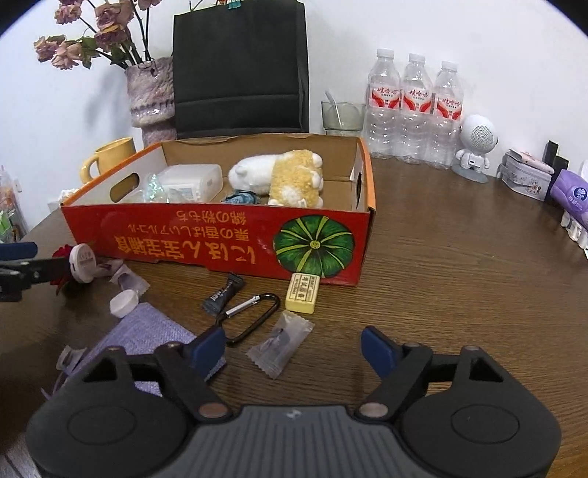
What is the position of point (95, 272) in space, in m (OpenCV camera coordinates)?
(-0.213, 0.009, 0.234)

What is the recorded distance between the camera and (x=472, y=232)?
0.292 metres

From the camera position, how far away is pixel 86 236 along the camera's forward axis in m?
0.241

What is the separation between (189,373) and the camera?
7.0 cm

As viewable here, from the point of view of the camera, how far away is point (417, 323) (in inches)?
7.59

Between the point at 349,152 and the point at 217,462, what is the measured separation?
1.276 ft

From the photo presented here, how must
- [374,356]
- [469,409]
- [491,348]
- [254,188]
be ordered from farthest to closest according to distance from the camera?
[254,188]
[491,348]
[374,356]
[469,409]

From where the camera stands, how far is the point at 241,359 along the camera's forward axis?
17.3 centimetres

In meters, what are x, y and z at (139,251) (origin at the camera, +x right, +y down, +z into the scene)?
(-0.156, -0.013, 0.239)

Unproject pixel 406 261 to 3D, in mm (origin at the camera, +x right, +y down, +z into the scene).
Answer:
(107, -3, 251)

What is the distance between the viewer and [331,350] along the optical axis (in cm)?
17.8

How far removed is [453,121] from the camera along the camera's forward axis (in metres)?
0.406

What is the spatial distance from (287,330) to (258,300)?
0.039 meters

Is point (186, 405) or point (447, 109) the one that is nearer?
point (186, 405)

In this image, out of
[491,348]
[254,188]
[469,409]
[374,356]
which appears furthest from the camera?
[254,188]

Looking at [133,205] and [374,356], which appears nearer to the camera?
[374,356]

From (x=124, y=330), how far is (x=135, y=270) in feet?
0.266

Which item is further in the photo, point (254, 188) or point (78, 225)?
point (254, 188)

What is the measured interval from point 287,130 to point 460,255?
35.0cm

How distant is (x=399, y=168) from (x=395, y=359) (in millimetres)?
452

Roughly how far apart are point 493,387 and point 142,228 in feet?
0.854

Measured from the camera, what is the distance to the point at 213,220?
0.653ft

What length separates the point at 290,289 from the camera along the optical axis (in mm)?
207
